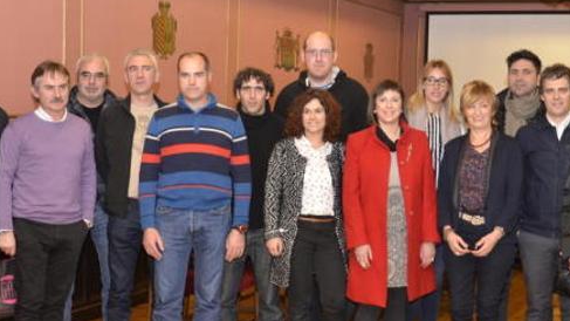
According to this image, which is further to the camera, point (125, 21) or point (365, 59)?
point (365, 59)

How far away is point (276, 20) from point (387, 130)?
4077 millimetres

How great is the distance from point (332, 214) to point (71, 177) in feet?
3.84

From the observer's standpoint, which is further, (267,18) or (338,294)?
(267,18)

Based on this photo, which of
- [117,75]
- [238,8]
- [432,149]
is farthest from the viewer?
[238,8]

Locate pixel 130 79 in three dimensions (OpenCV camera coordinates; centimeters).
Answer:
(-75, -40, 460)

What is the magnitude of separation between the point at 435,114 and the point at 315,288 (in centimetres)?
107

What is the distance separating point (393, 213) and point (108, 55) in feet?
8.98

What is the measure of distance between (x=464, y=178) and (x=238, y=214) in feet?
3.36

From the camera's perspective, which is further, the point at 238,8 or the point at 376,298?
the point at 238,8

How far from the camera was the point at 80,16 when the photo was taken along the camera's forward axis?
5.82m

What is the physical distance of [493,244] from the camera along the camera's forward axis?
401 cm

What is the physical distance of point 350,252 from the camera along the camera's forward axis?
165 inches

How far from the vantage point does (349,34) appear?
948cm

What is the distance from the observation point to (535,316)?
14.0ft

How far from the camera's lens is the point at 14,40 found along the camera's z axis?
5.36 meters

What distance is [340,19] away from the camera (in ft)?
30.3

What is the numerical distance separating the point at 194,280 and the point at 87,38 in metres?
2.20

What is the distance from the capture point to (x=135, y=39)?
20.8 ft

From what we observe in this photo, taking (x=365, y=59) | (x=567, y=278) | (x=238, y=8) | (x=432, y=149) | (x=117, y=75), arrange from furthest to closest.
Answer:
1. (x=365, y=59)
2. (x=238, y=8)
3. (x=117, y=75)
4. (x=432, y=149)
5. (x=567, y=278)

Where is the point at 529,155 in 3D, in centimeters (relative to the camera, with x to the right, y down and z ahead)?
(110, -2, 416)

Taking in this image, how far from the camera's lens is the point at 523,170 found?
4125 mm

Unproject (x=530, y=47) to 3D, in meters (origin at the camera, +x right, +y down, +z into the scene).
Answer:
(2.85, -1.31, 10.70)
